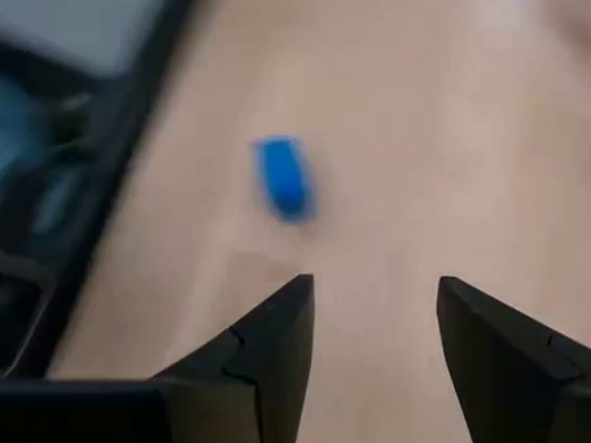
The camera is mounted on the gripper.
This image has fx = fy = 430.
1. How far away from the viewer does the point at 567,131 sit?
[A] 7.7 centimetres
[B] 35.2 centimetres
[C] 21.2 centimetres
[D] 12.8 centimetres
[C]
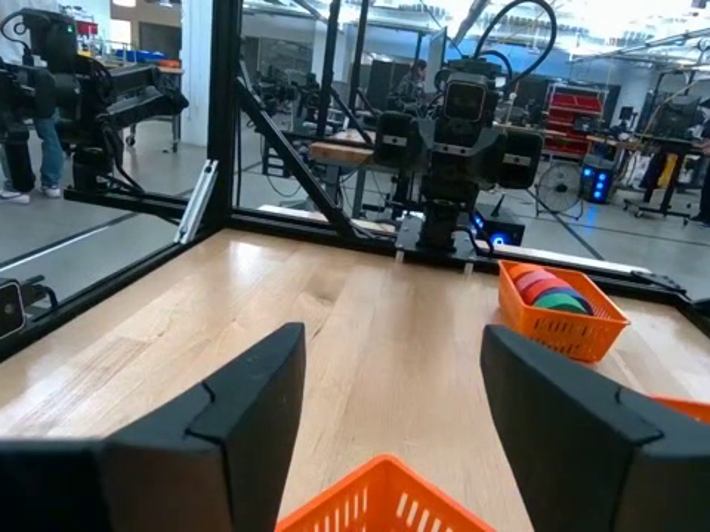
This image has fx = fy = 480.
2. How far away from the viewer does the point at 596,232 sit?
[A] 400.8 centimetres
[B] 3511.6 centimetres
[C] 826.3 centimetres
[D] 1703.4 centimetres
[A]
